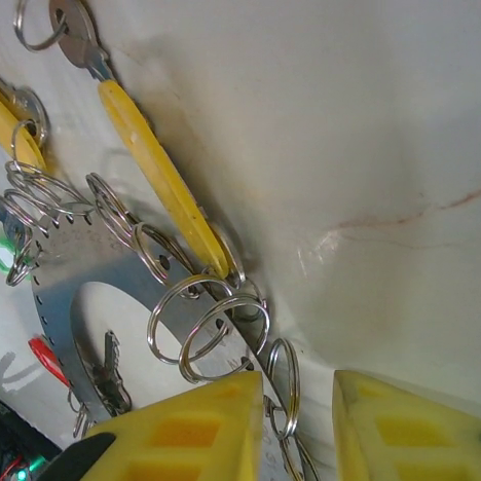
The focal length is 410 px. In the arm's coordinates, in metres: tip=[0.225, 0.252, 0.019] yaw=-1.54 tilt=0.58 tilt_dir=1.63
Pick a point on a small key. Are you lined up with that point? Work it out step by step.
Small key: pixel (26, 105)
Spot straight below the gripper: (315, 371)
Gap right in the image ≈ -0.101 m
Gap up in the image ≈ 0.055 m
Image right, in the arm's axes = (cos(yaw), sin(yaw)) = (cos(-1.54), sin(-1.54)) = (0.031, -1.000)
Image up, in the arm's axes = (-sin(yaw), cos(yaw)) = (1.000, 0.031)
Move = gap right * image right + gap up * image up = -0.101 * (0.031, -1.000) + 0.055 * (1.000, 0.031) = (0.052, 0.103) m
Goal = tip + move = (0.225, 0.252) + (0.052, 0.103) = (0.277, 0.355) m
Distance to move = sqrt(0.052^2 + 0.103^2) = 0.115 m
Lined up (within 0.02 m)? 0.115 >= 0.02, so no
